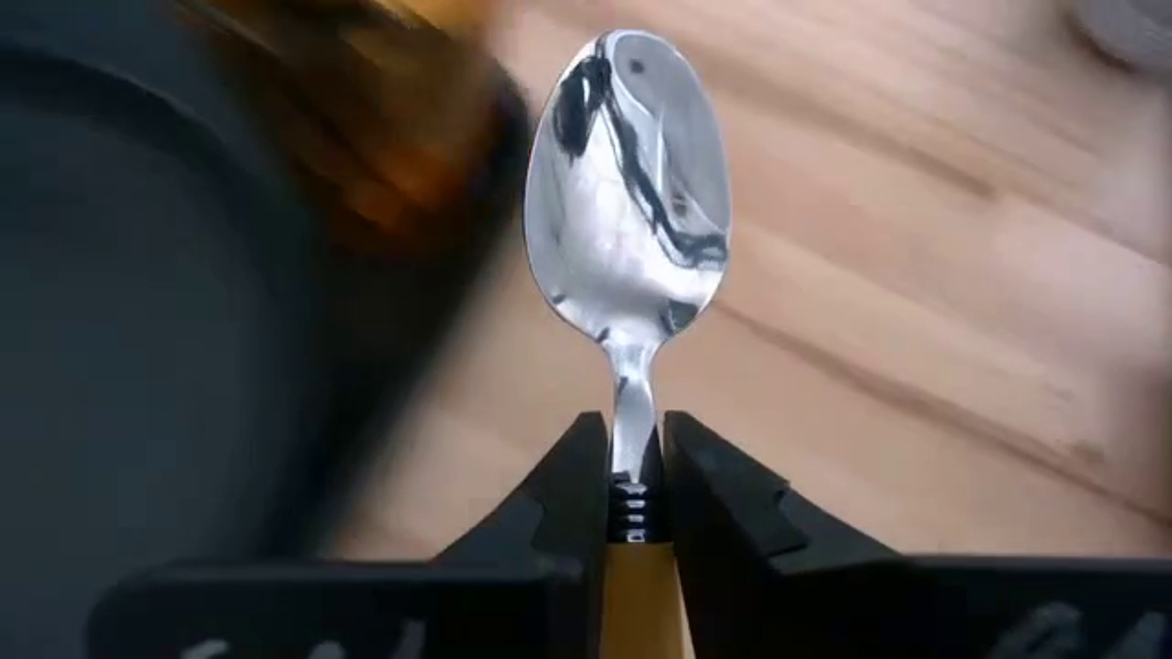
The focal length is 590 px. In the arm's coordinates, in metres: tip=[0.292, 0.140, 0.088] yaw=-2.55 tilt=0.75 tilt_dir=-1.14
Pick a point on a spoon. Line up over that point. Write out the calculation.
Spoon: at (629, 174)
Going straight down, the gripper lands at: (638, 432)
Error right in the image ≈ -0.003 m
Error up in the image ≈ 0.048 m
Image right, in the arm's axes = (cos(yaw), sin(yaw)) = (cos(-2.55), sin(-2.55)) = (-0.830, -0.558)
Image up, in the arm's axes = (-sin(yaw), cos(yaw)) = (0.558, -0.830)
Move = error right · image right + error up · image up = -0.003 · (-0.830, -0.558) + 0.048 · (0.558, -0.830) = (0.029, -0.038) m
New position = tip + move = (0.292, 0.140) + (0.029, -0.038) = (0.321, 0.102) m
Distance to move = √(0.029² + (-0.038)²) = 0.048 m
Lined up before the move (within 0.02 m)? 0.048 ≥ 0.02, so no
